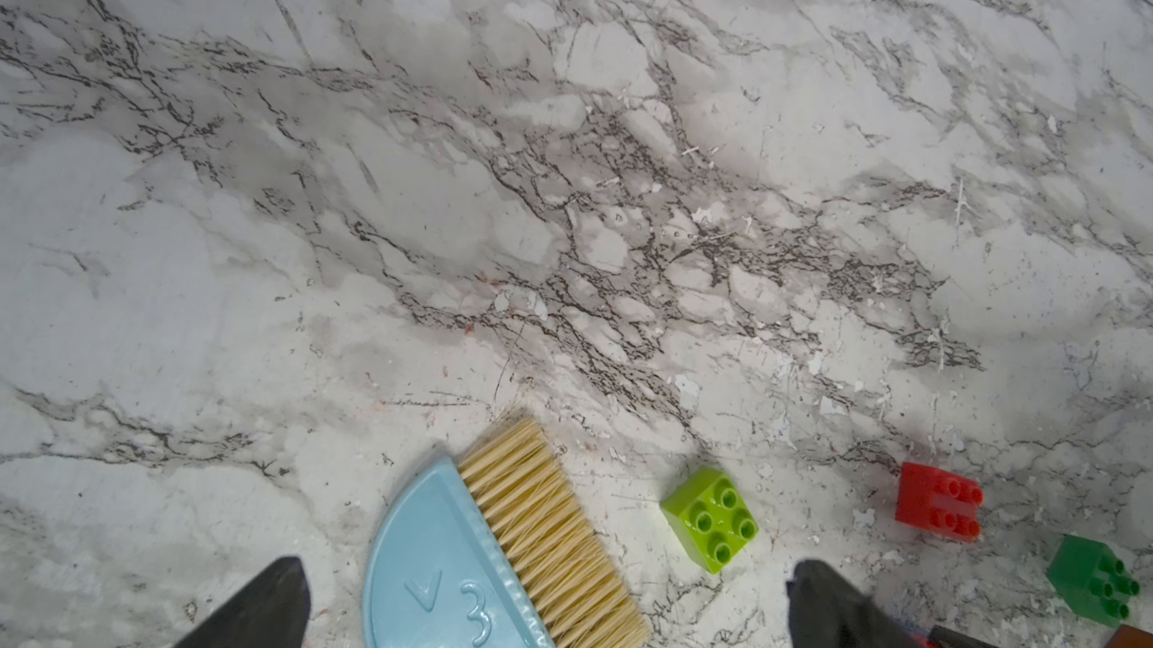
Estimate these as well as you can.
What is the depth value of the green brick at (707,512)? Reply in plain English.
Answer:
From the lens, the green brick at (707,512) is about 22.8 cm away.
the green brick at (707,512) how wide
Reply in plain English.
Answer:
The estimated width of the green brick at (707,512) is 3.5 cm.
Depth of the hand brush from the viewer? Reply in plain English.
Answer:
The estimated depth of the hand brush from the camera is 21.6 cm.
